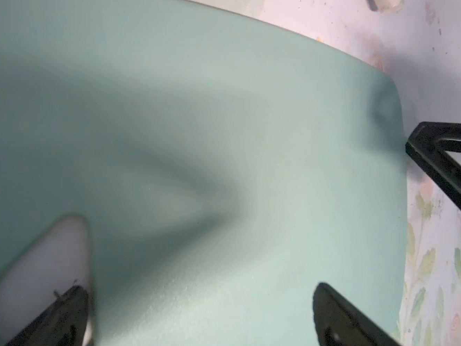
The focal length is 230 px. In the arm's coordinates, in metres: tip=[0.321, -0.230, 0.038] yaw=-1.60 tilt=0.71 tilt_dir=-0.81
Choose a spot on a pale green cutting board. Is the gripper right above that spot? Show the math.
Pale green cutting board: at (148, 112)
Going straight down, the gripper lands at: (176, 258)
Error right in the picture ≈ -0.015 m
Error up in the picture ≈ 0.067 m
Picture right, in the arm's axes = (cos(yaw), sin(yaw)) = (cos(-1.60), sin(-1.60)) = (-0.029, -1.000)
Picture up, in the arm's axes = (-sin(yaw), cos(yaw)) = (1.000, -0.029)
Move = error right · picture right + error up · picture up = -0.015 · (-0.029, -1.000) + 0.067 · (1.000, -0.029) = (0.067, 0.013) m
Goal = tip + move = (0.321, -0.230) + (0.067, 0.013) = (0.388, -0.217) m
Length of the move = √(0.067² + 0.013²) = 0.068 m
Lined up (within 0.02 m)? 0.068 ≥ 0.02, so no
